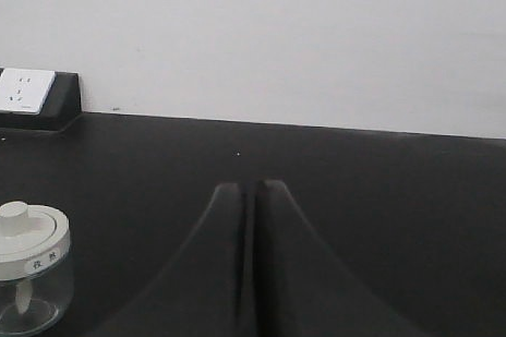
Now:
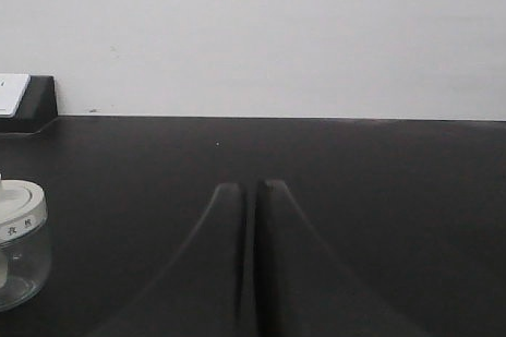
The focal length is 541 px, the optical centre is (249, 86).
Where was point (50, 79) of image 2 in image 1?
[75, 76]
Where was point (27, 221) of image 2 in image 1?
[52, 254]
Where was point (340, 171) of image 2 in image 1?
[358, 192]
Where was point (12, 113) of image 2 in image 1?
[37, 111]
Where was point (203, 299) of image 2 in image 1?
on the gripper
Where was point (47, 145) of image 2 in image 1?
[70, 146]
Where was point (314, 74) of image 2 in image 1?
[337, 84]
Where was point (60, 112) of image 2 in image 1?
[84, 109]
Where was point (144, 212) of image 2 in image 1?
[163, 229]
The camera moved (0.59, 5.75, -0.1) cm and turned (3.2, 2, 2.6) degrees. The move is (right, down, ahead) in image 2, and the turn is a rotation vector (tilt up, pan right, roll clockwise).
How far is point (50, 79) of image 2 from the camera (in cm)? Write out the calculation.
In image 1: (75, 76)
Lens distortion: small
With the camera's turn undone = (75, 76) rotated by (-3.2, -2, -2.6) degrees = (54, 115)
Shift in y = 115 - 79 = 36 px
Pixels from centre = 115 - 86 = 29 px
Depth = (focal length * move down - pixels from centre * move ahead) / shift = (541 * 5.75 - 29 * (-0.1)) / 36 = (3110.75 - (-2.9)) / 36 = 3113.65 / 36 = 86.5 cm
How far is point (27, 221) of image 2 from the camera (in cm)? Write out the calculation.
In image 1: (52, 254)
Lens distortion: small
With the camera's turn undone = (52, 254) rotated by (-3.2, -2, -2.6) degrees = (35, 300)
Shift in y = 300 - 221 = 79 px
Pixels from centre = 300 - 86 = 214 px
Depth = (focal length * move down - pixels from centre * move ahead) / shift = (541 * 5.75 - 214 * (-0.1)) / 79 = (3110.75 - (-21.4)) / 79 = 3132.15 / 79 = 39.6 cm
